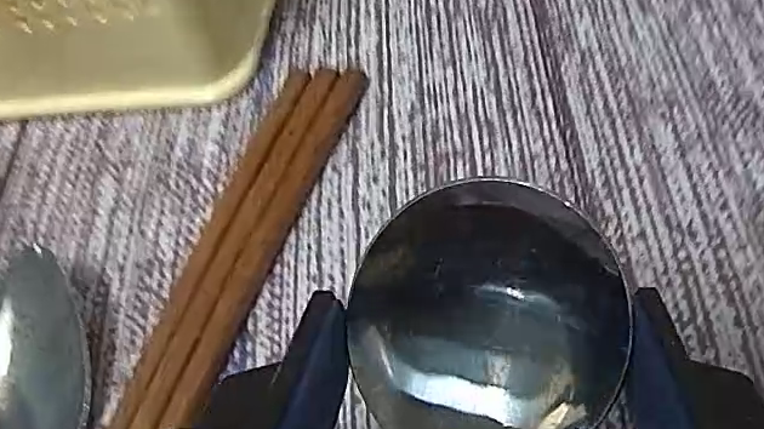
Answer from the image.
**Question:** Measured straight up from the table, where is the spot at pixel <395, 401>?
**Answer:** 1.4 in

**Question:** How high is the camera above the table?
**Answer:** 5.8 in

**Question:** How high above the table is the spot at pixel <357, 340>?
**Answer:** 1.6 in

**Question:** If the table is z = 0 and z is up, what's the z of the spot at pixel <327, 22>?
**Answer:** 0.0 in

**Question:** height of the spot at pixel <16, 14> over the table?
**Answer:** 1.6 in

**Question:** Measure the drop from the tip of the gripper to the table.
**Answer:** 1.0 in

